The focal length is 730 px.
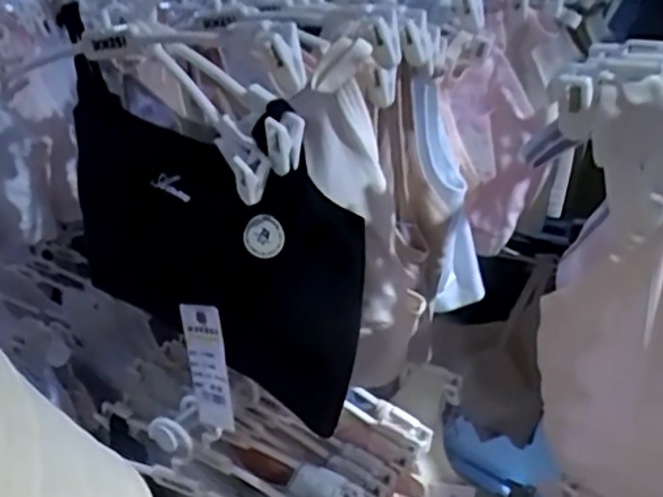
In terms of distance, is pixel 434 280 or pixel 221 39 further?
pixel 434 280

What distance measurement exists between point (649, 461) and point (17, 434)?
277 millimetres

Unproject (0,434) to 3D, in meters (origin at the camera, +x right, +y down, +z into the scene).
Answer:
(-0.103, 0.058, 0.227)

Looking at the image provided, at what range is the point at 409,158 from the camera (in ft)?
1.582

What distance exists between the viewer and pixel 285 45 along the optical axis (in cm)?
34.0

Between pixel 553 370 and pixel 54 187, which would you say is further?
pixel 54 187

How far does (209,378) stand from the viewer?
52.3 centimetres

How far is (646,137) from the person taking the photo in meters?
0.316

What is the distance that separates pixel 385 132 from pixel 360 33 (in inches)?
3.41

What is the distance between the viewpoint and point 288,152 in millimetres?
375

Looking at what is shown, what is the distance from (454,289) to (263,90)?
0.887 feet

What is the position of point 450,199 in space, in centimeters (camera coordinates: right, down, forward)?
(8.2, -3.4, 50.4)

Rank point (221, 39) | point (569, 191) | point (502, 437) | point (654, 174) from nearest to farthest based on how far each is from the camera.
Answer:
1. point (654, 174)
2. point (221, 39)
3. point (569, 191)
4. point (502, 437)

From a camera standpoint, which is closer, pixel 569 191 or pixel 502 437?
pixel 569 191

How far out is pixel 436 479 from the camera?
0.699 meters

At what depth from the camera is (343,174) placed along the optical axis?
0.432m

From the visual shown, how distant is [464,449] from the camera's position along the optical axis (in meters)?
0.996

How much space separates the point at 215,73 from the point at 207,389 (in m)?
0.233

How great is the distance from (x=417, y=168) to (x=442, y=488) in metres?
0.364

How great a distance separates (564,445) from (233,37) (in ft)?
0.906

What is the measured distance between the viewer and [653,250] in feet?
1.045

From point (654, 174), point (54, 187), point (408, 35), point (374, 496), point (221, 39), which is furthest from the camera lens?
point (54, 187)

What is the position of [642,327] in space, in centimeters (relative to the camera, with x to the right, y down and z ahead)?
(13.8, 3.5, 32.7)
